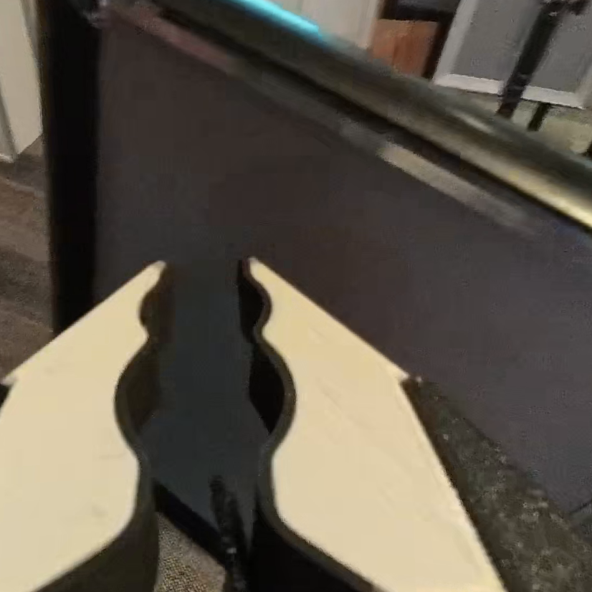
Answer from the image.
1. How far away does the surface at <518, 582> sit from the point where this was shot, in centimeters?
6.8 centimeters
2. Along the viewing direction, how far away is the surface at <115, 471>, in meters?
0.074 meters
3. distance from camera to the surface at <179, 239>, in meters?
0.207 meters
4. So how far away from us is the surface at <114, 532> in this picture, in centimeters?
6.6 centimeters
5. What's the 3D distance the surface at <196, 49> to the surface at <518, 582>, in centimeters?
14.5 centimeters
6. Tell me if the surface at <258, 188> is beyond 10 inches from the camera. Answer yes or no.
no
